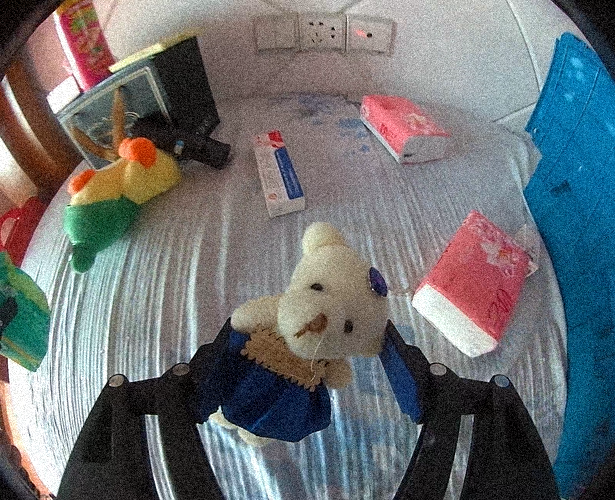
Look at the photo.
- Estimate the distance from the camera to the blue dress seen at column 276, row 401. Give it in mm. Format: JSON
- {"estimate_mm": 78}
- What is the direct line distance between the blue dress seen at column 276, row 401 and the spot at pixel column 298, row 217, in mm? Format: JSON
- {"estimate_mm": 188}
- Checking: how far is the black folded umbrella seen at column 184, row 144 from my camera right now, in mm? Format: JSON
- {"estimate_mm": 246}
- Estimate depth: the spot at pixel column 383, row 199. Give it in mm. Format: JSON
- {"estimate_mm": 249}
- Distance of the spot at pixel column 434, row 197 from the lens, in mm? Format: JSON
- {"estimate_mm": 251}
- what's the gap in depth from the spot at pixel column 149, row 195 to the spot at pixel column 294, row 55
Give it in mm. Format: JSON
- {"estimate_mm": 80}
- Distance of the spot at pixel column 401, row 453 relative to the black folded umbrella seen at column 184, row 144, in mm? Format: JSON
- {"estimate_mm": 394}
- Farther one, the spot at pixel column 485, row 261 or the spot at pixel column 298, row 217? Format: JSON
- {"estimate": "spot at pixel column 298, row 217"}
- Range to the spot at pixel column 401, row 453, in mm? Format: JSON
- {"estimate_mm": 129}
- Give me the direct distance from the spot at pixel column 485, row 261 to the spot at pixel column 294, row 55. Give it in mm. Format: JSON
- {"estimate_mm": 434}
